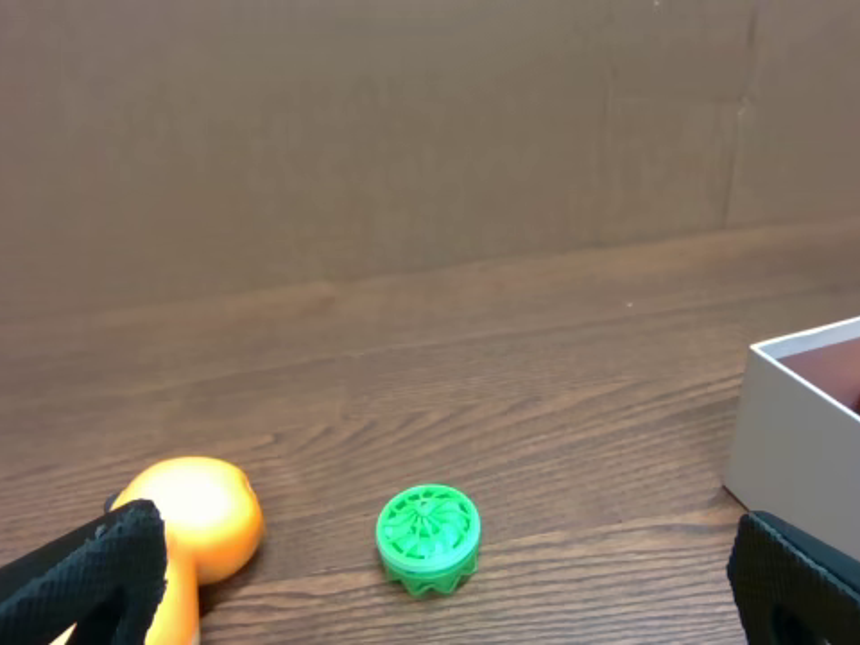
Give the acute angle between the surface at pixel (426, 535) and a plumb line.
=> 85 degrees
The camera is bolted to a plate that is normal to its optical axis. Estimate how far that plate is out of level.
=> 61 degrees
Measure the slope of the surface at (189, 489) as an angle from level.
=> 21 degrees
